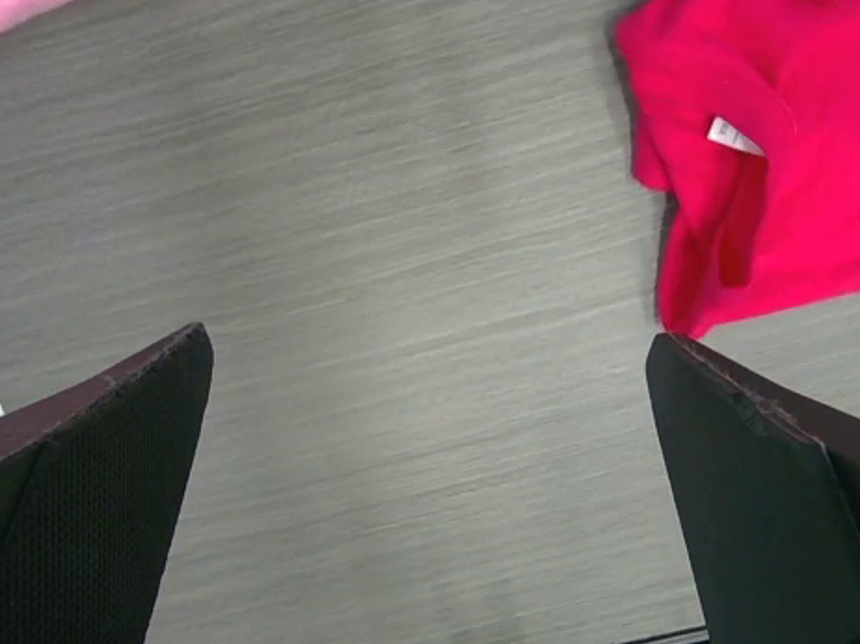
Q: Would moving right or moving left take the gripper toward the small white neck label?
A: Right
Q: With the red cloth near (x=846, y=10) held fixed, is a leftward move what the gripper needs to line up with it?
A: No
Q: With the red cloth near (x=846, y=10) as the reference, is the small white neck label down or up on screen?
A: Down
